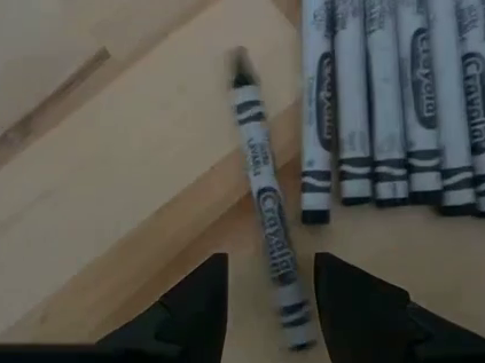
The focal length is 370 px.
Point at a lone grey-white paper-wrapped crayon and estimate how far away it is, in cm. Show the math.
Pixel: (266, 196)
Edges: (235, 51), (302, 349)
Size in pixels = sqrt((302 - 235)**2 + (349 - 51)**2) = 305 px
Real size ~ 9.4 cm
Depth = focal length * real size / size in pixels = 370 * 9.4 / 305 = 11.4 cm
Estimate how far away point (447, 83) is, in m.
0.10
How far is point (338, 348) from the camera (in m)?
0.09
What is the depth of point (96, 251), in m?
0.12
